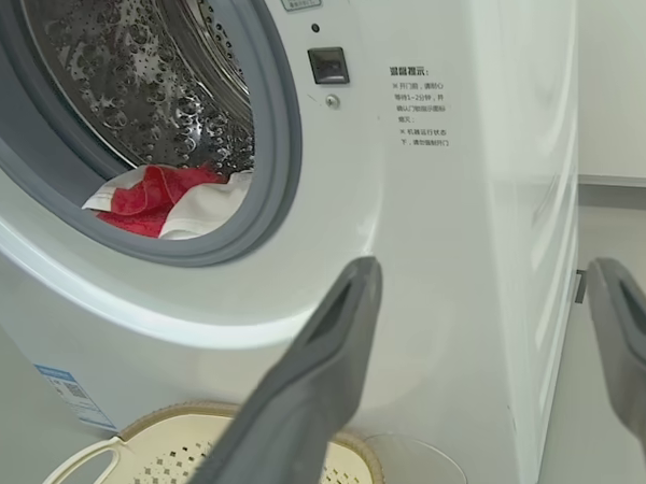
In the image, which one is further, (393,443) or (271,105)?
(393,443)

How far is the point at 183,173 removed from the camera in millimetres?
571

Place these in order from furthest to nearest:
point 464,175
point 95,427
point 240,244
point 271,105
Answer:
point 95,427 > point 240,244 > point 271,105 > point 464,175

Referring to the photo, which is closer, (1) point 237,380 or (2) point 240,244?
(2) point 240,244

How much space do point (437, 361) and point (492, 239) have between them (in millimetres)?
130

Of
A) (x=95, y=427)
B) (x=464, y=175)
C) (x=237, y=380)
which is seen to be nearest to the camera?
(x=464, y=175)

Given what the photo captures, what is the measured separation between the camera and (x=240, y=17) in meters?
0.334

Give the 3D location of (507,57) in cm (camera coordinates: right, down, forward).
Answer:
(11.1, -11.6, 31.4)

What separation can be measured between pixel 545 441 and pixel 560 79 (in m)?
0.408

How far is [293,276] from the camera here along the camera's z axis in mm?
448

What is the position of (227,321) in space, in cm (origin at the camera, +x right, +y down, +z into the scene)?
(-8.6, 7.2, 51.9)

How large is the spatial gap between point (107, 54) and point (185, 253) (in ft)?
0.981

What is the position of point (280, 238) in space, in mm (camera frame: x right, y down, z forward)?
(-32, -4, 432)

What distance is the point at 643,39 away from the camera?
0.730 m

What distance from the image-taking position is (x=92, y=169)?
0.581 metres

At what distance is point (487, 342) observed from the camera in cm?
36.9

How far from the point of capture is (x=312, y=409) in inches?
3.19

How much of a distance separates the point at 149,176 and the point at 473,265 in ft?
1.150

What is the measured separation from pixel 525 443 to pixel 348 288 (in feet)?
1.425

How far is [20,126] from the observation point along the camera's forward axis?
0.539 meters

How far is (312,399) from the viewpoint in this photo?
0.082 metres

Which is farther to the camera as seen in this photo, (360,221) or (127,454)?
(127,454)

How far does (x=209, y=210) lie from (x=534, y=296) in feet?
1.000
